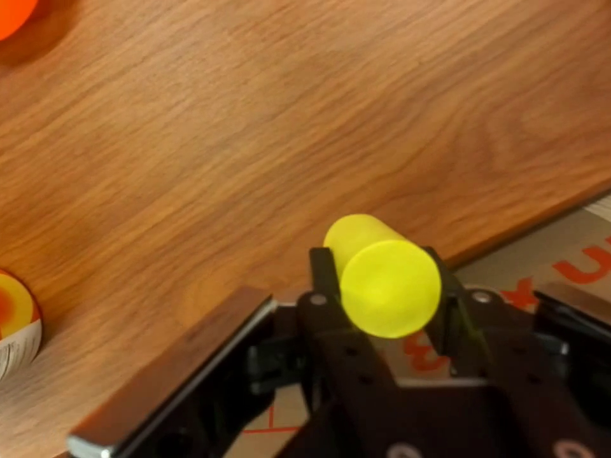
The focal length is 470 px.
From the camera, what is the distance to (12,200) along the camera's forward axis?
0.794 feet

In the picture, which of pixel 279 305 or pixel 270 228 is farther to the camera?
pixel 270 228

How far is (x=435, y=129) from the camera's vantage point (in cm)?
21.6

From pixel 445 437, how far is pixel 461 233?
153 mm

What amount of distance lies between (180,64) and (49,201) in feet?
0.33

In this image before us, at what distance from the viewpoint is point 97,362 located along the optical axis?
0.828ft

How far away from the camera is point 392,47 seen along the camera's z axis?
212mm

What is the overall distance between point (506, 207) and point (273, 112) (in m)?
0.12

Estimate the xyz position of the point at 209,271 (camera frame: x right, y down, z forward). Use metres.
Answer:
(-0.049, 0.022, 0.238)

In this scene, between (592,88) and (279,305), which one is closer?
(279,305)

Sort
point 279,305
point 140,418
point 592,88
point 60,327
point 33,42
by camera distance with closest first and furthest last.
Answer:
point 140,418 → point 279,305 → point 592,88 → point 33,42 → point 60,327

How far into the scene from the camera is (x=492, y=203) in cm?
21.9

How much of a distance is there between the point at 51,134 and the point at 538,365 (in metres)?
0.24

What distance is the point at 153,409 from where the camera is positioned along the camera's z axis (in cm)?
8.6

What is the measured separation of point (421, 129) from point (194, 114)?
0.11 metres

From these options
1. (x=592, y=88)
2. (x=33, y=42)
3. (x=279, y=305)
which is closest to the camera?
(x=279, y=305)

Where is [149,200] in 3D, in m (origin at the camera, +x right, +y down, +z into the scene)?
(-0.079, -0.014, 0.235)

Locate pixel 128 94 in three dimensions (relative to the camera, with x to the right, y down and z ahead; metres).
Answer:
(-0.087, -0.066, 0.227)

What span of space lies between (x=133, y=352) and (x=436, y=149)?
0.19 meters

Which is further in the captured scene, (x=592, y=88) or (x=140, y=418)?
(x=592, y=88)

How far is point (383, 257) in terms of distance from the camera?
0.14 m

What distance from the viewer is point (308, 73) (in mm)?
217

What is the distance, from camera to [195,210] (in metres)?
0.23
